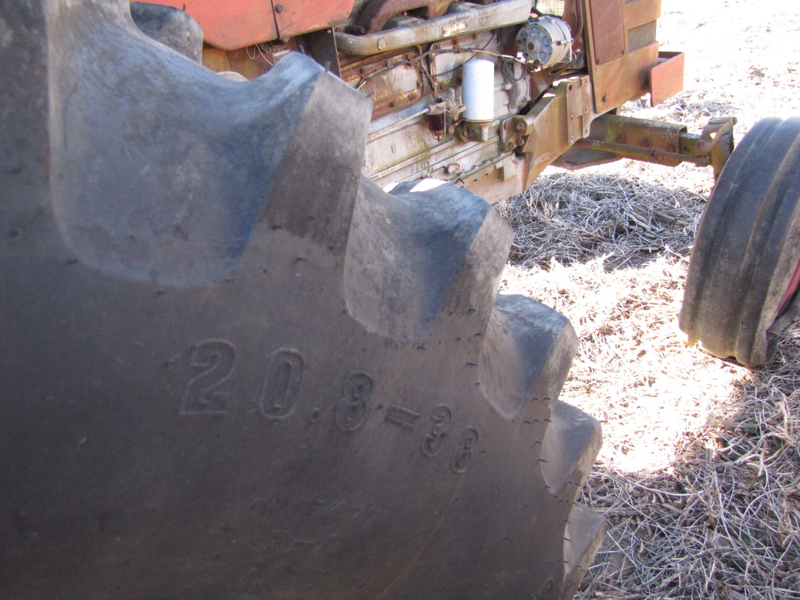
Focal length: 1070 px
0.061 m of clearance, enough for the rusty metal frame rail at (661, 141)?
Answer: no
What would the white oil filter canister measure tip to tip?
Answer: 0.17 m
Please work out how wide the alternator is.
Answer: 0.15 m
